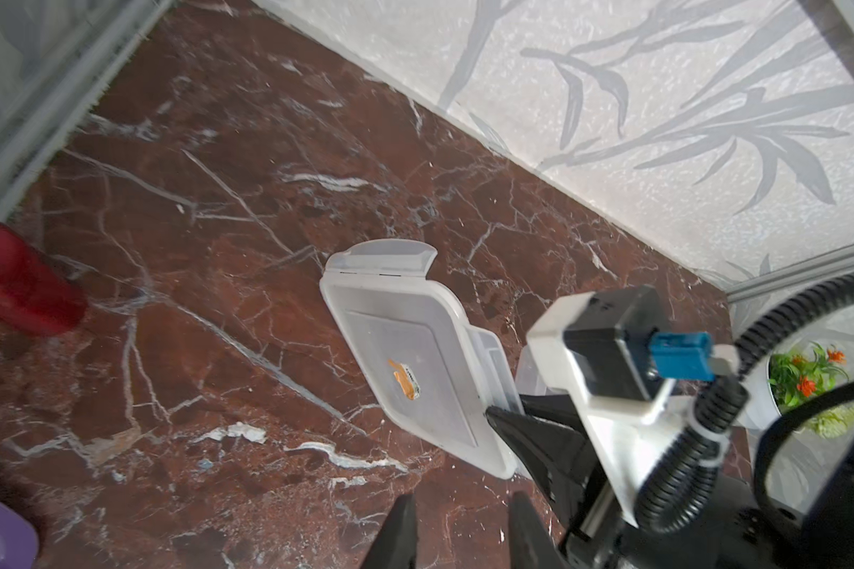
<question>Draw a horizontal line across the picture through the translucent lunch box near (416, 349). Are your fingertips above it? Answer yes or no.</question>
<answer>no</answer>
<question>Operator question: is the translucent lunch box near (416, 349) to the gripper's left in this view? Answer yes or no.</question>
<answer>yes</answer>
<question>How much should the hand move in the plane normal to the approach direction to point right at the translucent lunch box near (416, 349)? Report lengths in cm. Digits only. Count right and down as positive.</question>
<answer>[-3.5, 5.3]</answer>
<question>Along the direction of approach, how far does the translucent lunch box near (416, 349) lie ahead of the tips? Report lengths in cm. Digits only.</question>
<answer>15.6</answer>
